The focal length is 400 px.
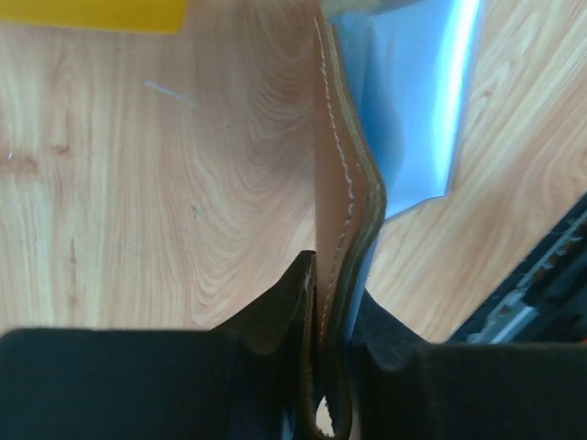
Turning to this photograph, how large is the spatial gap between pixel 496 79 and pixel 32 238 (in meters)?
0.259

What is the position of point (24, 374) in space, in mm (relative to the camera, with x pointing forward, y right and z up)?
(34, -22, -13)

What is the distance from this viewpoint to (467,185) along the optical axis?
19.8 cm

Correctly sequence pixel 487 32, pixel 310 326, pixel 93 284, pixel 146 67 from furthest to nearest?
1. pixel 93 284
2. pixel 146 67
3. pixel 487 32
4. pixel 310 326

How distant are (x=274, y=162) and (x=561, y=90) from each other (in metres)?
0.136

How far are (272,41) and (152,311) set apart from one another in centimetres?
19.2

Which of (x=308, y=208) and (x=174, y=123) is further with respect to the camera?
(x=308, y=208)

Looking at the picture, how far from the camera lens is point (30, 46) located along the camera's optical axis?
0.568 ft

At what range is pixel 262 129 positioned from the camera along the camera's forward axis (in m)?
0.188

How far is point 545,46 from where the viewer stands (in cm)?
15.5

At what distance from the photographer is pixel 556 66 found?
0.524ft

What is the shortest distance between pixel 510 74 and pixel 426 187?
2.40 inches

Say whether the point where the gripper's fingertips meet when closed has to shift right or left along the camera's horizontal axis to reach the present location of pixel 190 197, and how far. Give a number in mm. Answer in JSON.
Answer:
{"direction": "left", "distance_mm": 67}

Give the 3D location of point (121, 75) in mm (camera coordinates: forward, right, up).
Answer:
(178, -74, 62)

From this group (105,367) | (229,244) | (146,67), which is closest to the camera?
(105,367)

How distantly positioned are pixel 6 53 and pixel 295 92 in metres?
0.121

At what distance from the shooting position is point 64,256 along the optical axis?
0.805 feet

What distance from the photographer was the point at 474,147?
0.184 metres

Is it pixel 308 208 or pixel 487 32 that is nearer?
pixel 487 32

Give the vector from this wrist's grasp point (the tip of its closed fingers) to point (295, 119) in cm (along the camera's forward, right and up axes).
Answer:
(3.5, -1.1, 6.6)

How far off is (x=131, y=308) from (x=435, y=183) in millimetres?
209

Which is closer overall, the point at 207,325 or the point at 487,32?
the point at 487,32

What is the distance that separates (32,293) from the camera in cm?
26.8

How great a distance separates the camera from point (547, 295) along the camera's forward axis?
0.242 metres

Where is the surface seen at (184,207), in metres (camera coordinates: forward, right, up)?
(0.218, -0.058, 0.007)

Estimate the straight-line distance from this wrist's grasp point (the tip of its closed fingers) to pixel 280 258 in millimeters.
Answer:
90

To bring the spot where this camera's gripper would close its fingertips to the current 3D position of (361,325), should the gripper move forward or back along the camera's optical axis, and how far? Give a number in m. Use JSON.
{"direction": "back", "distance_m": 0.061}
